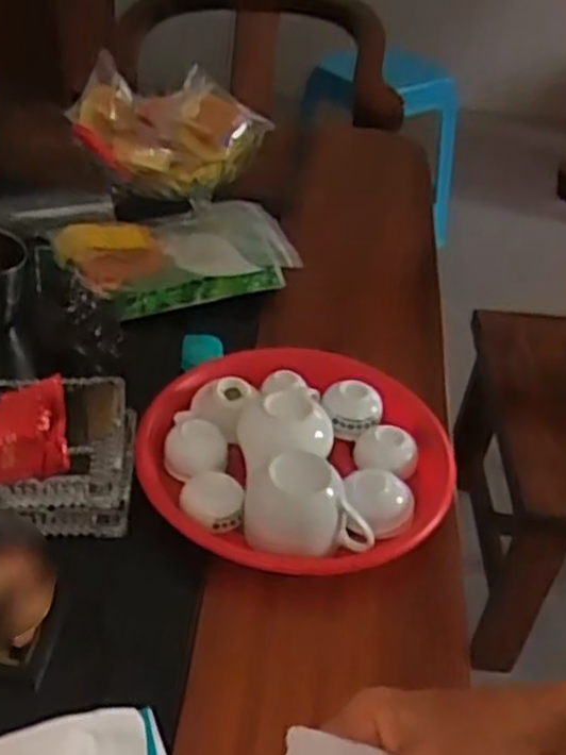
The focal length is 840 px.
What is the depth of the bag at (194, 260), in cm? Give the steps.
Edges: (111, 294), (297, 256)
Real size ≈ 21.3 cm
Size in the image = sqrt((297 - 111)^2 + (294 - 256)^2) = 190 px
Depth = focal length * real size / size in the image = 840 * 21.3 / 190 = 94.2 cm
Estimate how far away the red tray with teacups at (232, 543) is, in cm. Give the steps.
Edges: (135, 460), (455, 462)
Real size ≈ 26.2 cm
Size in the image = sqrt((455 - 135)^2 + (462 - 460)^2) = 320 px
Depth = focal length * real size / size in the image = 840 * 26.2 / 320 = 68.8 cm
